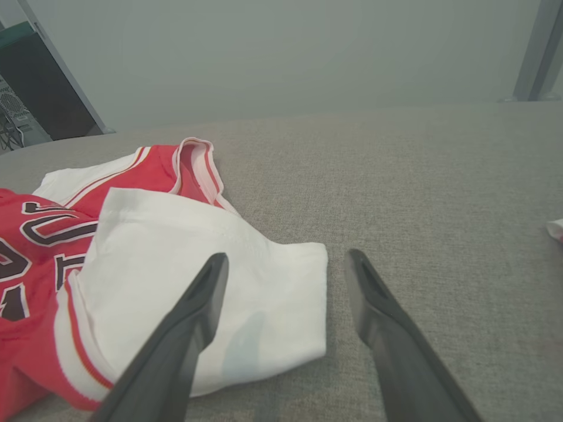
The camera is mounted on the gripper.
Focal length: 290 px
**Is the spot at (272, 292) less than 8 cm away from where the picture was taken?**
no

**is the camera less than 39 cm away from the spot at (285, 229)**
yes

**Distance of the spot at (175, 245) from camera < 9 cm?**
no

**Is the separation between the spot at (303, 228) and the camera under 8 cm?**
no

